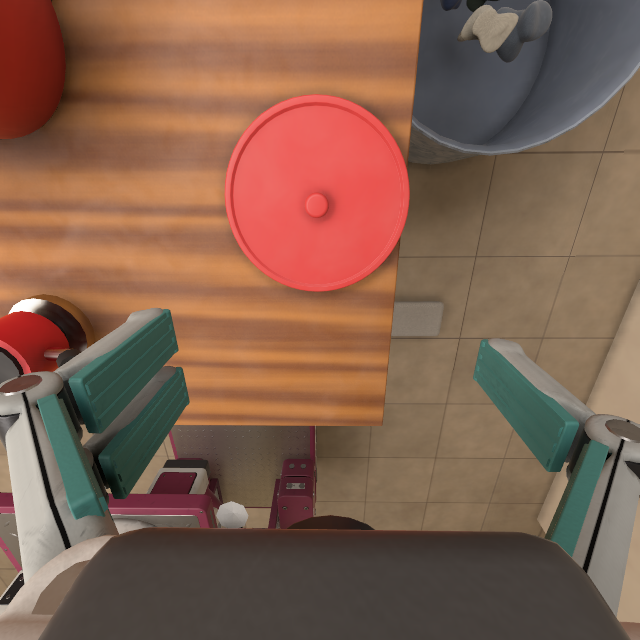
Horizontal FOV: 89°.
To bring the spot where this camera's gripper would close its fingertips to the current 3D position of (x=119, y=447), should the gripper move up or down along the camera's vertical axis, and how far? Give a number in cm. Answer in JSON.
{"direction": "down", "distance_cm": 2.2}

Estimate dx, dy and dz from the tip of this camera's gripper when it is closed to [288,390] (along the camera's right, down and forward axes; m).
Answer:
(-0.038, 0.064, 0.229)

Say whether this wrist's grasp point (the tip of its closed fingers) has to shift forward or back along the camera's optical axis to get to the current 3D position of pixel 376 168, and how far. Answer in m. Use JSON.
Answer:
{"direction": "forward", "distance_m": 0.126}

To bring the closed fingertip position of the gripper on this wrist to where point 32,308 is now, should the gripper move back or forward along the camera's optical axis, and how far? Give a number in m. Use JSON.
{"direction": "forward", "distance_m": 0.178}

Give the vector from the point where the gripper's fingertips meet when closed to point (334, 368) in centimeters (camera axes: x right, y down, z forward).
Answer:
(1.3, 3.7, 21.6)

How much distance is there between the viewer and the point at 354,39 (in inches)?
9.04

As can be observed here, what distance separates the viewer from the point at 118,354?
94mm

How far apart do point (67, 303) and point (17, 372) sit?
0.259 feet

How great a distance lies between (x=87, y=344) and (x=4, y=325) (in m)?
0.067

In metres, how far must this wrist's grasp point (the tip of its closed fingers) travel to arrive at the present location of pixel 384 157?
0.195

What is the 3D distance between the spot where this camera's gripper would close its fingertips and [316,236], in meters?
0.174

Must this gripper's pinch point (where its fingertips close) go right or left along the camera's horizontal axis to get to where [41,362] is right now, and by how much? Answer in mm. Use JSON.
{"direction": "left", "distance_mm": 244}

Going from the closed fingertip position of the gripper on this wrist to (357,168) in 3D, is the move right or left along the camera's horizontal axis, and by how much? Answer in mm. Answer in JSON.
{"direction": "right", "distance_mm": 27}

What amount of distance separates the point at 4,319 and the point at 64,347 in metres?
0.048

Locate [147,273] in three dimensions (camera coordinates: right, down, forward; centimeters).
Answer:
(-16.4, -4.4, 30.6)

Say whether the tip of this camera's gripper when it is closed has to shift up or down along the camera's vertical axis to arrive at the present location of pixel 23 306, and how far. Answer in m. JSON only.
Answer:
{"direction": "up", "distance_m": 0.029}

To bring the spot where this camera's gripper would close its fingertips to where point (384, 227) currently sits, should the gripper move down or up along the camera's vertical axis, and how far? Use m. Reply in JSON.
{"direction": "up", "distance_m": 0.095}

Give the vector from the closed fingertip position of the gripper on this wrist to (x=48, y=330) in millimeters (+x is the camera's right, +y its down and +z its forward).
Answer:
(-248, -6, 159)

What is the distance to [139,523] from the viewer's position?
0.480 m

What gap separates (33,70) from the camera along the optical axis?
0.215 m
